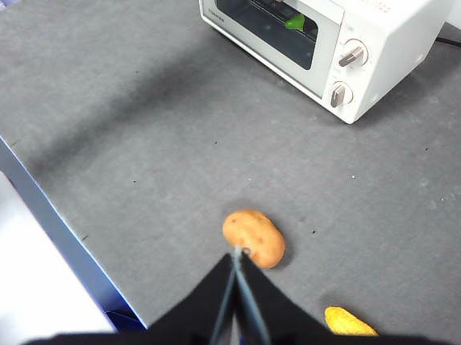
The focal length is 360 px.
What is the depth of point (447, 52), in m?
0.69
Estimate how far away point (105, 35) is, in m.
0.71
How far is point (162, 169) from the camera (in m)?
0.57
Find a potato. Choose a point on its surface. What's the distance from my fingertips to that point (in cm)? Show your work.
Where the fingertips would meet: at (236, 261), depth ≈ 13.4 cm
Potato: at (247, 228), depth ≈ 47.2 cm
Ahead = object depth − fingertip depth = 47.2 − 13.4 = 33.8 cm
Right of the fingertips ≈ 1.4 cm
Down from the fingertips ≈ 2.2 cm
Straight-line distance = √(ahead² + right² + down²) = √(33.8² + 1.4² + 2.2²) = 33.9 cm
